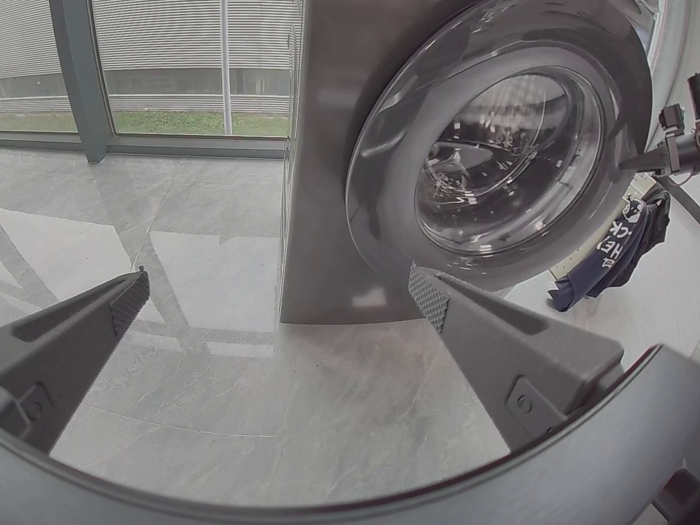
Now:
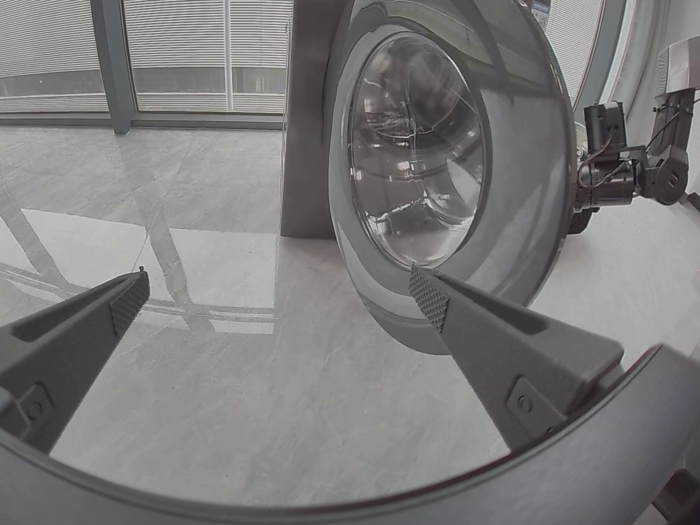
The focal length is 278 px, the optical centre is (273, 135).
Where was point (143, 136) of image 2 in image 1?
[119, 165]
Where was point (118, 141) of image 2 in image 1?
[92, 171]
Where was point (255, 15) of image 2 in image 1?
[254, 17]
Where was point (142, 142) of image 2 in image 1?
[119, 173]
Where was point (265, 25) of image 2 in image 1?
[266, 28]
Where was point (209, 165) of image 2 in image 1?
[193, 209]
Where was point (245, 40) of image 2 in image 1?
[237, 52]
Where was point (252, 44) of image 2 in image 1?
[246, 56]
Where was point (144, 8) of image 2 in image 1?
[116, 14]
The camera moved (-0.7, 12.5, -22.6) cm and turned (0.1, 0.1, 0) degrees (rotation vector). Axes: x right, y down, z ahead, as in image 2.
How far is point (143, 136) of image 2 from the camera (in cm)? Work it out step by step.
Match in image 1: (119, 165)
Lens distortion: too large to triangulate
Depth ≈ 129.3 cm
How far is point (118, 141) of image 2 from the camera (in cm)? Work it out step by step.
Match in image 1: (92, 171)
Lens distortion: too large to triangulate
Depth ≈ 123.9 cm
